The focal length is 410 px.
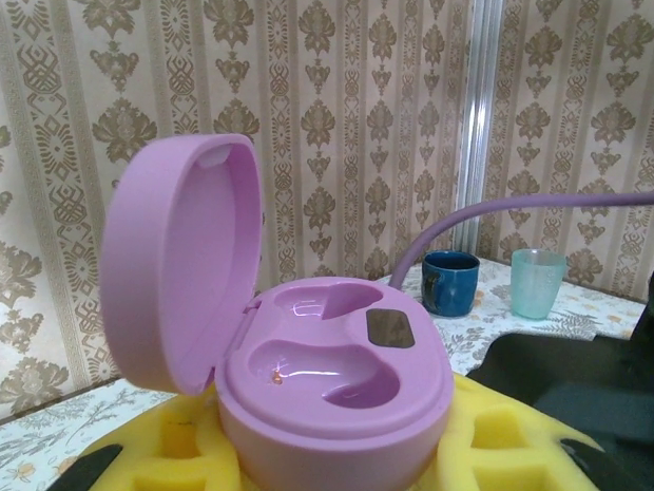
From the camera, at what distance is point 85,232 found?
46.6 centimetres

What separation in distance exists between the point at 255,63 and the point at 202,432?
563 millimetres

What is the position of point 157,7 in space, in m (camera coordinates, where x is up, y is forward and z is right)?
(0.267, 0.459, -0.190)

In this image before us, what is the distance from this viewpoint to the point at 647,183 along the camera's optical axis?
0.693 m

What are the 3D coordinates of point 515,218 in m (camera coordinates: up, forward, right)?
(0.060, 0.888, 0.411)

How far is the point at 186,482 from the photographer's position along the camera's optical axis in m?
0.055

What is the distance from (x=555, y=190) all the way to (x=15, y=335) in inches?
35.37

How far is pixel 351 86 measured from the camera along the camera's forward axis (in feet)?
2.188

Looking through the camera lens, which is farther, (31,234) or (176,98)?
(176,98)

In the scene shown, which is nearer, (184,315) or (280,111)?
(184,315)

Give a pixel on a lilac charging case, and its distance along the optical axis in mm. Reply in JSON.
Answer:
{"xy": [329, 381], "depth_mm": 71}

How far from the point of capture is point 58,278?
459 millimetres

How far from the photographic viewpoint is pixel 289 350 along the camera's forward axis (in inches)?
2.91

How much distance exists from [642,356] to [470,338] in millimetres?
442

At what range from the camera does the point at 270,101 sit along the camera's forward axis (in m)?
0.579

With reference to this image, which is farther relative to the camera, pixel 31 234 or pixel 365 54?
pixel 365 54

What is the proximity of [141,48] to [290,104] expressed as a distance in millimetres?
210

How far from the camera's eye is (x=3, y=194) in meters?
0.411
